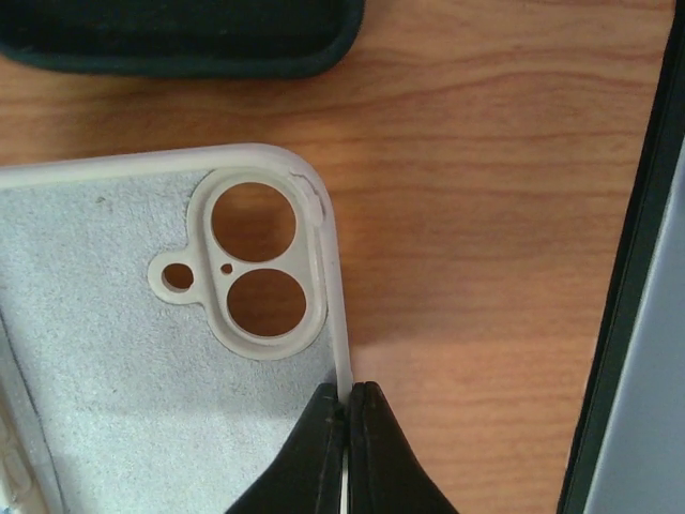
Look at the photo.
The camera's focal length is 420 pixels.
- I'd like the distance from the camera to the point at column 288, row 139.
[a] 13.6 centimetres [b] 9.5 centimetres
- b
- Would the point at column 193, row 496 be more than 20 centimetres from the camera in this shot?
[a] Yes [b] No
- b
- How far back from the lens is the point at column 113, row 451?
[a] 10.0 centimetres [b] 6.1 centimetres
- a
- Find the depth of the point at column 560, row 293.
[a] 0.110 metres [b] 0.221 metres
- a
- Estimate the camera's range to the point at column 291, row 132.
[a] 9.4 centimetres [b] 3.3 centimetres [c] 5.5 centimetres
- a
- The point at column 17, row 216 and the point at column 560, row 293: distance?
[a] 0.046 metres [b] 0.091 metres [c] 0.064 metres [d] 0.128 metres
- d
